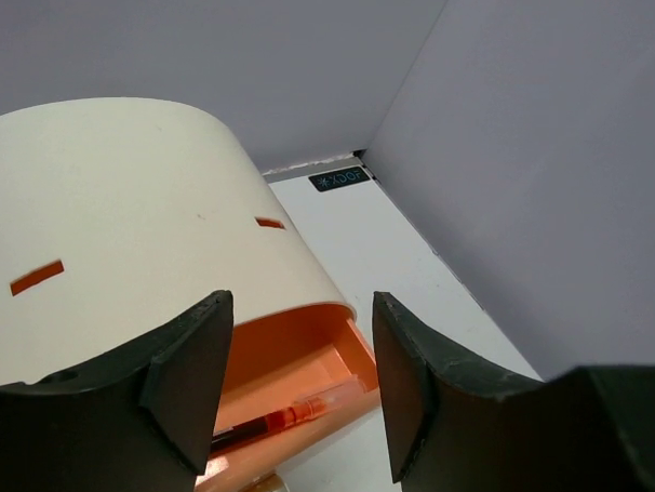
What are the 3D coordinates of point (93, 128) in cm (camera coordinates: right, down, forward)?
(-12.7, -6.4, 22.7)

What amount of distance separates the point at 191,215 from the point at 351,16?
401 millimetres

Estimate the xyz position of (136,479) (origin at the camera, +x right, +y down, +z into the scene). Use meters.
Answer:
(-0.034, 0.041, 0.073)

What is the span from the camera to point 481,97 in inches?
22.71

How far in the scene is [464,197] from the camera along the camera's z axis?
636mm

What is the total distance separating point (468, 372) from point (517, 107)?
55.1 cm

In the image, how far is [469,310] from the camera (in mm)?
593

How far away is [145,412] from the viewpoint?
7.5cm

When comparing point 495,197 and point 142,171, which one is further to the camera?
point 495,197

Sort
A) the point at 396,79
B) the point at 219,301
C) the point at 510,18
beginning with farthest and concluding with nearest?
the point at 396,79, the point at 510,18, the point at 219,301

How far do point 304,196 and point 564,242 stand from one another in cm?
35.1

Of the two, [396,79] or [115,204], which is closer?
[115,204]

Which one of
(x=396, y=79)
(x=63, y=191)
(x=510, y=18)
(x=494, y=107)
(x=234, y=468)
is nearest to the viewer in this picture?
(x=234, y=468)

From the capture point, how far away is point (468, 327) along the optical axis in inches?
22.58

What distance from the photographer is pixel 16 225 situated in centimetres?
18.9

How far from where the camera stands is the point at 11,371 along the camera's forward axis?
160mm

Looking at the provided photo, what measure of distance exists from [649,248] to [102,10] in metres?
0.593

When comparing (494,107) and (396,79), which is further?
(396,79)

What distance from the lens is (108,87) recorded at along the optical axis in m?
0.405

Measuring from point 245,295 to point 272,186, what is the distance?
43.5cm

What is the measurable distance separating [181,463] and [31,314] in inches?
4.63

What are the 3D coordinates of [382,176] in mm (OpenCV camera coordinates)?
(96, -122, 755)

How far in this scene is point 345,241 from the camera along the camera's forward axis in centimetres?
59.4
